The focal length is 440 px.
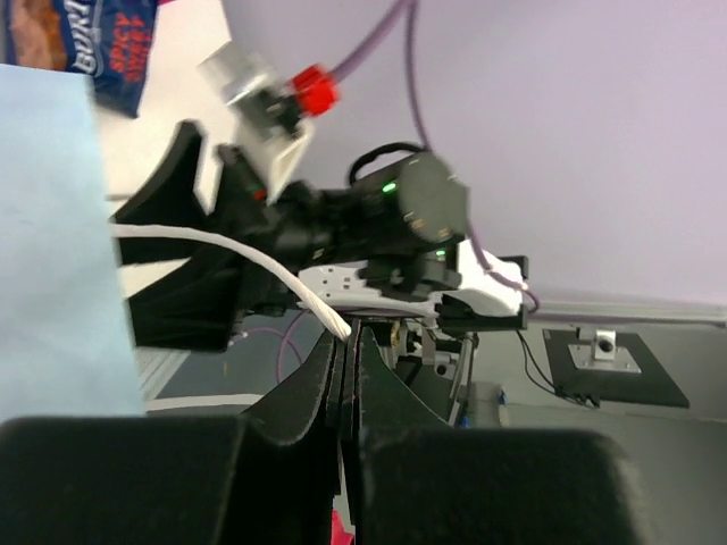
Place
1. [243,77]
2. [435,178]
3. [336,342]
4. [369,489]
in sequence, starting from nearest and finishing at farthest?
[369,489], [336,342], [243,77], [435,178]

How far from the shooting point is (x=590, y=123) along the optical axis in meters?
0.697

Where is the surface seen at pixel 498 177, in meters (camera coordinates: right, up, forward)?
(0.226, 0.174, 0.784)

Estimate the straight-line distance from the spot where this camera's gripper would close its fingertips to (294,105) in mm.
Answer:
141

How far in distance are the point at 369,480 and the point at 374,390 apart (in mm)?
58

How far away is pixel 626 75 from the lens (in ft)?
2.128

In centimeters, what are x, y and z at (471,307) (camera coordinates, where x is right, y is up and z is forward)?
(11.8, -3.6, 51.5)

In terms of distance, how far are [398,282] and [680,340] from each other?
2803mm

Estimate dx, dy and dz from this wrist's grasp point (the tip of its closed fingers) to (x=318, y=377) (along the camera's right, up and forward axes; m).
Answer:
(-0.003, 0.002, -0.053)

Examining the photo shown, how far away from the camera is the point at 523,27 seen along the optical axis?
2.112 feet

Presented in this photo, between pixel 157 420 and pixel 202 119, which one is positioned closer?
pixel 157 420

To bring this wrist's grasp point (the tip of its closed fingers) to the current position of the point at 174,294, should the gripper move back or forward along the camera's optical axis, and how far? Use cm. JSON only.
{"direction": "forward", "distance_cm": 9.6}

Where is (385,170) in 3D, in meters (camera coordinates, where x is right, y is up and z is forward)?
(0.009, 0.066, 0.278)

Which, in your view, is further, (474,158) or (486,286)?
(474,158)

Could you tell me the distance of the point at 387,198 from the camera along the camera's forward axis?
0.876 ft

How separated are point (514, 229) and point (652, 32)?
14.18 inches

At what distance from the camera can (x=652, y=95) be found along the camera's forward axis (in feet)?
2.151

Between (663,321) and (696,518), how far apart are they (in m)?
2.332

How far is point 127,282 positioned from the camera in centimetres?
51.7

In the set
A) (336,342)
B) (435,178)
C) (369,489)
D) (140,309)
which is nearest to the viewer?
(369,489)

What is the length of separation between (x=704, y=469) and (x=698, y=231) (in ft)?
8.512

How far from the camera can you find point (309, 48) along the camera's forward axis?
0.729 m

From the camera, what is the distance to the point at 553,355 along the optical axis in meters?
0.909

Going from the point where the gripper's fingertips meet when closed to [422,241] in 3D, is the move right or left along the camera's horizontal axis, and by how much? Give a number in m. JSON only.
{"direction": "right", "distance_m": 0.040}

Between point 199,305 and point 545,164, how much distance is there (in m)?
0.666

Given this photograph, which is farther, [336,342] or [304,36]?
[304,36]

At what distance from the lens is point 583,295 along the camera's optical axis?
885 millimetres
